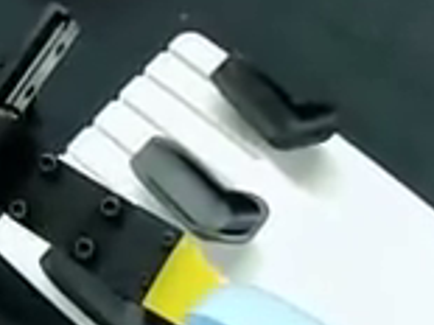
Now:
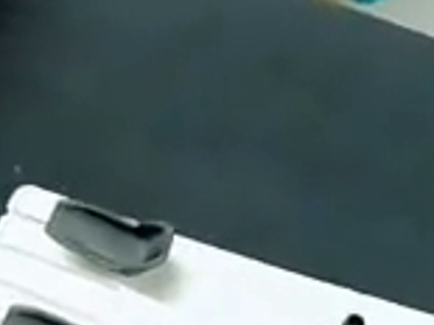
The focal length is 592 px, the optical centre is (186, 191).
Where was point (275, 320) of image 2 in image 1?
[399, 242]
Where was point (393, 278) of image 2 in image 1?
out of view
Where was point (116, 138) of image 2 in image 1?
[291, 22]
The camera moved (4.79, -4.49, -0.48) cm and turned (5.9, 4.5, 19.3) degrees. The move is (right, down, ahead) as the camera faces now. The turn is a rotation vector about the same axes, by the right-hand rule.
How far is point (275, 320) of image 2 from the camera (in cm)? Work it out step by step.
Match in image 1: (399, 242)
Lens distortion: too large to triangulate
Depth ≈ 29.7 cm
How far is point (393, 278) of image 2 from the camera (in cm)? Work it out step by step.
Match in image 1: out of view, so can't triangulate
Depth ≈ 31.1 cm
